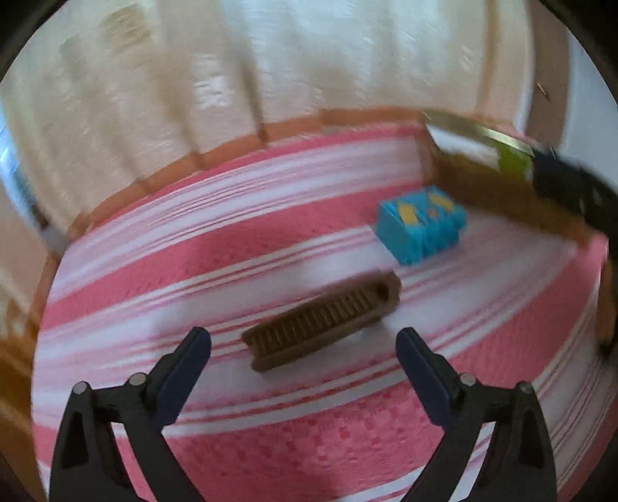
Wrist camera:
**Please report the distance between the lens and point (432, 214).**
Point (432, 214) sits about 14.4 centimeters away.

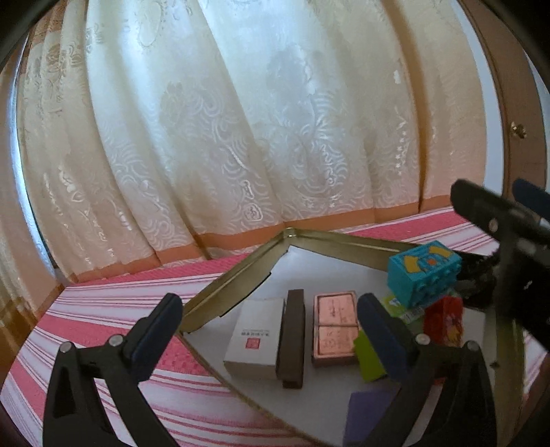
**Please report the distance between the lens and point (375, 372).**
Point (375, 372) sits about 10.8 centimeters away.

